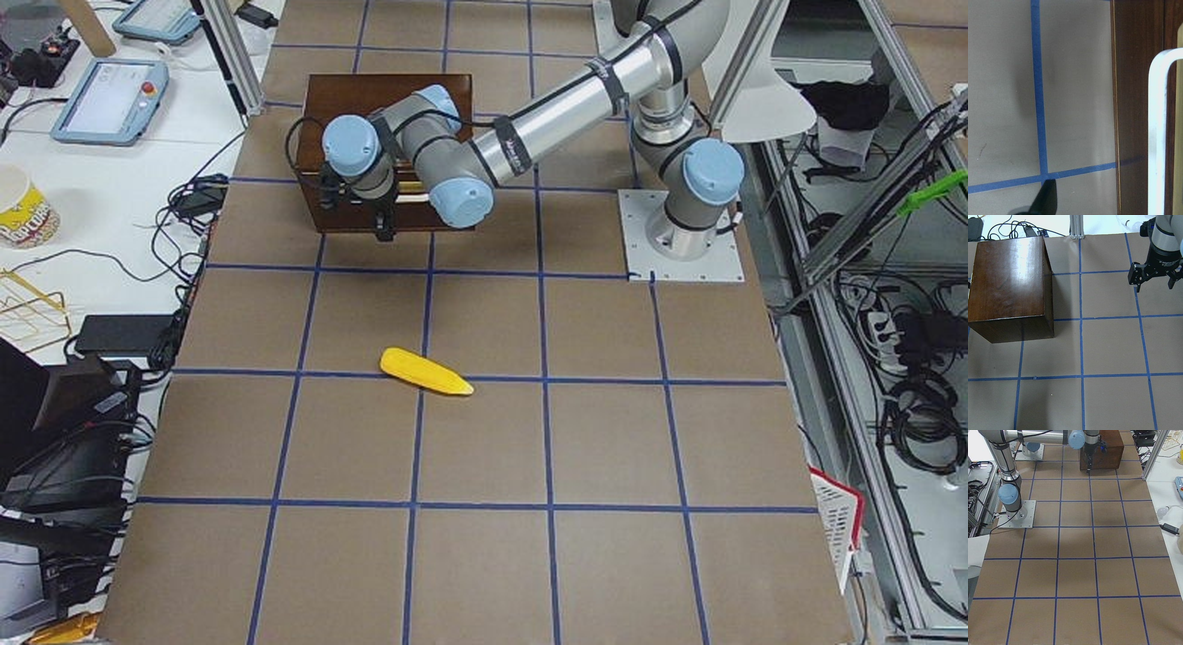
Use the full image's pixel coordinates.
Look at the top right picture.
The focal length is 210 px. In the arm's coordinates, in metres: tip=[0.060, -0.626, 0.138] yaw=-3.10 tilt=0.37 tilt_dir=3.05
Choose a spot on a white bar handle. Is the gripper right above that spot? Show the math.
White bar handle: pixel (1157, 134)
Spot straight below the gripper: (1074, 134)
Offset right in the picture: about 0.024 m
Offset up in the picture: about 0.040 m
Picture right, in the arm's axes = (cos(yaw), sin(yaw)) = (cos(-3.10), sin(-3.10)) = (-0.999, -0.042)
Picture up, in the arm's axes = (-sin(yaw), cos(yaw)) = (0.042, -0.999)
Move = offset right * picture right + offset up * picture up = 0.024 * (-0.999, -0.042) + 0.040 * (0.042, -0.999) = (-0.022, -0.041) m
New position = tip + move = (0.060, -0.626) + (-0.022, -0.041) = (0.038, -0.667) m
Distance to move = sqrt((-0.022)^2 + (-0.041)^2) = 0.047 m
Lined up (within 0.02 m)? 0.047 >= 0.02, so no
